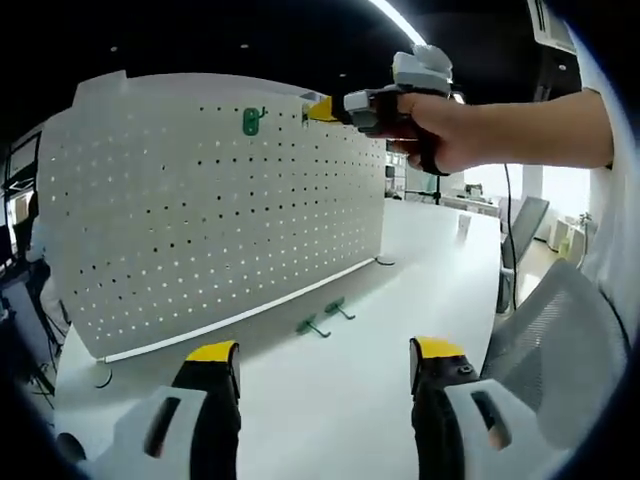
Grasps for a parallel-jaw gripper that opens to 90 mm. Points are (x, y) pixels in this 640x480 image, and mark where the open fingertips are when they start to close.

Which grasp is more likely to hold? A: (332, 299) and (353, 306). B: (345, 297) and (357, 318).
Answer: A

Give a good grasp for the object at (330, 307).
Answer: [[333, 299], [343, 321]]

